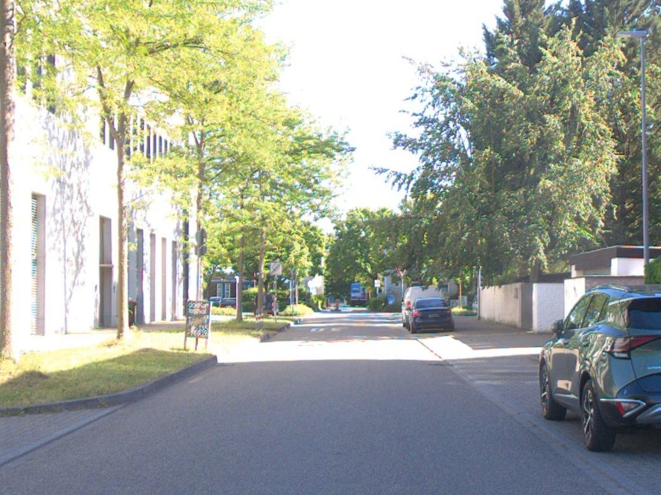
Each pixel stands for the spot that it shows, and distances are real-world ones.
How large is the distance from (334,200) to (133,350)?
3810 cm

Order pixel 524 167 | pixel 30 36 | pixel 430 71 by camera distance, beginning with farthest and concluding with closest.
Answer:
pixel 524 167
pixel 430 71
pixel 30 36

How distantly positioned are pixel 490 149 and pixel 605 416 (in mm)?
30537

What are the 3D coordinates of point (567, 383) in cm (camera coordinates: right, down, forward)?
(271, 149, 1163)

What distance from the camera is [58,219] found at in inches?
1382

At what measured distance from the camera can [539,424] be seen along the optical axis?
491 inches

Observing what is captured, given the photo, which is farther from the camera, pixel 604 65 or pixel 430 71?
pixel 430 71

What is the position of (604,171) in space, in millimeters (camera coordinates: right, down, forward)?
(9826, -2610, 36526)

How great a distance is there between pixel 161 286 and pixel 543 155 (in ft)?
73.1

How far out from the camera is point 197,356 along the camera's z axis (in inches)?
925

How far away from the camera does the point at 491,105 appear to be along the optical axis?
4214cm

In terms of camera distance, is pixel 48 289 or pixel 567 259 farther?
pixel 567 259

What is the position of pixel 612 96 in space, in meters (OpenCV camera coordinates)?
(10.76, -5.51, 38.99)

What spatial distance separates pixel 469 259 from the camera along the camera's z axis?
42.9 m

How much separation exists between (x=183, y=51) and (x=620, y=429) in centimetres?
1630

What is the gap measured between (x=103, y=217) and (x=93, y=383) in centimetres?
2640

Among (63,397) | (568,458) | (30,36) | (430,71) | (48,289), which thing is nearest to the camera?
(568,458)

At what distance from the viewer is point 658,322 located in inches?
386

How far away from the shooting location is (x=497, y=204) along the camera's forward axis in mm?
39465

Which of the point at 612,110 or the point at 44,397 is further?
the point at 612,110

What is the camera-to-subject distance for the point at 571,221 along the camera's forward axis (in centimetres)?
3929

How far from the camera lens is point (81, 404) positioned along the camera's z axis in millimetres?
14362

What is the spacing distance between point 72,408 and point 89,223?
25.7 metres
